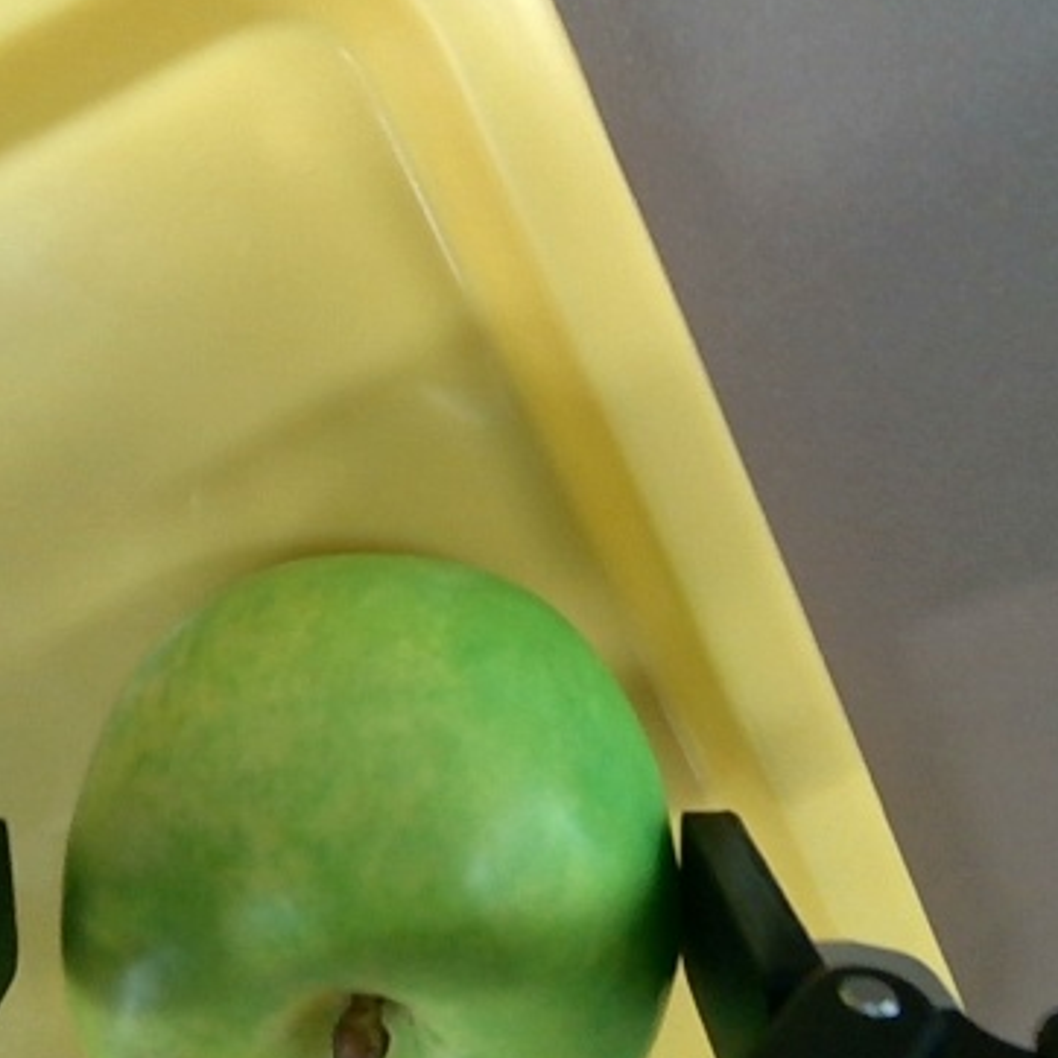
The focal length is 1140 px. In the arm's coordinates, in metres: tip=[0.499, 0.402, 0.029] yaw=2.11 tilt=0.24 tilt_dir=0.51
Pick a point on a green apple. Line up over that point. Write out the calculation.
Green apple: at (372, 813)
Spot straight below the gripper: (346, 837)
Gap right in the image ≈ 0.005 m
Gap up in the image ≈ 0.026 m
Image right, in the arm's axes = (cos(yaw), sin(yaw)) = (cos(2.11), sin(2.11)) = (-0.513, 0.858)
Image up, in the arm's axes = (-sin(yaw), cos(yaw)) = (-0.858, -0.513)
Move = gap right · image right + gap up · image up = 0.005 · (-0.513, 0.858) + 0.026 · (-0.858, -0.513) = (-0.025, -0.009) m
Goal = tip + move = (0.499, 0.402) + (-0.025, -0.009) = (0.474, 0.393) m
Distance to move = √((-0.025)² + (-0.009)²) = 0.027 m
Lined up already (within 0.02 m)? 0.027 ≥ 0.02, so no
